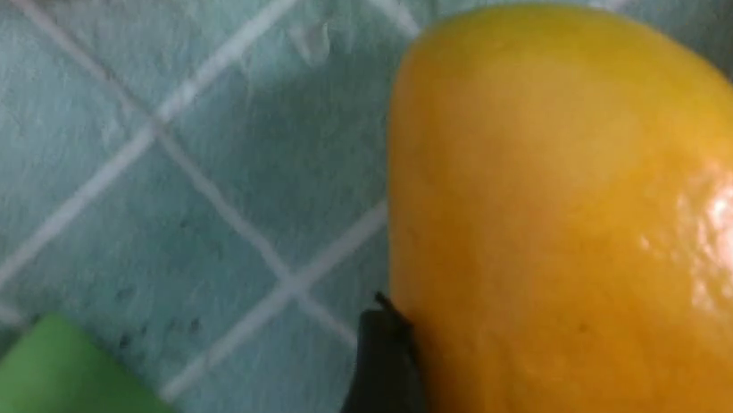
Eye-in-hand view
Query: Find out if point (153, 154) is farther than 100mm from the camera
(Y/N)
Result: Y
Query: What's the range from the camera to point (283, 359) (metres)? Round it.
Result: Approx. 0.16m
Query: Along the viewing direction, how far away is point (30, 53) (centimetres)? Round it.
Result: Approx. 14cm
